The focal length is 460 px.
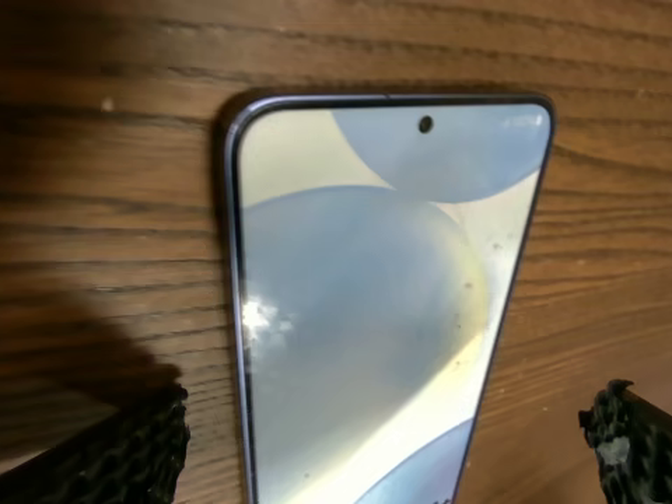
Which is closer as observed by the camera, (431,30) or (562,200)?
(431,30)

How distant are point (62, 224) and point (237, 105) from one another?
33mm

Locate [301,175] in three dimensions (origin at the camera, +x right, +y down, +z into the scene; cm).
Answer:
(-0.6, -1.4, 8.2)

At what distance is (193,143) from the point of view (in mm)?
77

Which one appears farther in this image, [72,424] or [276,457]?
[276,457]

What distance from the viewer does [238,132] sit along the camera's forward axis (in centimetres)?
7.4

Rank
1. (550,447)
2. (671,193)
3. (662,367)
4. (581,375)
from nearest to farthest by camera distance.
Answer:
1. (671,193)
2. (581,375)
3. (550,447)
4. (662,367)

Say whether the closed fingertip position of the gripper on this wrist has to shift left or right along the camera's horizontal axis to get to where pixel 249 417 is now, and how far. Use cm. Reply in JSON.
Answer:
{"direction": "left", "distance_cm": 2.5}

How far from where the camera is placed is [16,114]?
65 mm

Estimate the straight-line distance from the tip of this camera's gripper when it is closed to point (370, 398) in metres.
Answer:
0.022

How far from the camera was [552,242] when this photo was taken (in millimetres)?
137

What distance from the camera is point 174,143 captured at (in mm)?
76

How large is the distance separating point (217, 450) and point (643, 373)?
229mm

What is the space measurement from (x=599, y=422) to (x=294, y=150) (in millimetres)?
80

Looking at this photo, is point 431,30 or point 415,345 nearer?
point 431,30

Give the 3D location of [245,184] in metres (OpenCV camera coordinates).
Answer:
(-0.015, -0.011, 0.077)

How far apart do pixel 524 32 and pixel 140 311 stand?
0.321ft

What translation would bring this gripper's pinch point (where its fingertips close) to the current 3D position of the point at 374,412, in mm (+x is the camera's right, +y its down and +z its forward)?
(4, 9, 25)

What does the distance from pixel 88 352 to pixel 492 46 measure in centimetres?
10.0

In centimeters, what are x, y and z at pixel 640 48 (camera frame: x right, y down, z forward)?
(8.2, -5.5, 11.6)

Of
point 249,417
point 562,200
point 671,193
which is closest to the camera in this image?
point 249,417

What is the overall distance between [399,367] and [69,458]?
7.4 centimetres

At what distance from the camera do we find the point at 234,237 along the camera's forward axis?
0.268ft

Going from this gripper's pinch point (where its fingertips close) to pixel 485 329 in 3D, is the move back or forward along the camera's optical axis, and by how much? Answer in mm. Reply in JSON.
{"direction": "forward", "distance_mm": 32}

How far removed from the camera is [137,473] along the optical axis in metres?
0.083

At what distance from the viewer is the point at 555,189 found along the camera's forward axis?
12.6 centimetres

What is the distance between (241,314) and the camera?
0.291ft
